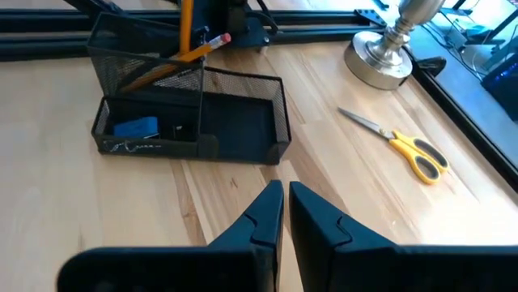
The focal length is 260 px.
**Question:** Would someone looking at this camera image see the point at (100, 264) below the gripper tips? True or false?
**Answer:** True.

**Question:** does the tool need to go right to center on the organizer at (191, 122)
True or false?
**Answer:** false

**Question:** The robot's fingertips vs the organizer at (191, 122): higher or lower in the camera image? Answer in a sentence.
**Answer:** The robot's fingertips are lower in the camera image.

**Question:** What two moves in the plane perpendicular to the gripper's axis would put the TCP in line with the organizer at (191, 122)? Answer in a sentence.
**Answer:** Move 97 millimetres left and 26 millimetres down.

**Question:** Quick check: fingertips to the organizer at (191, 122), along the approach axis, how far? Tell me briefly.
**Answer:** Approx. 203 millimetres.

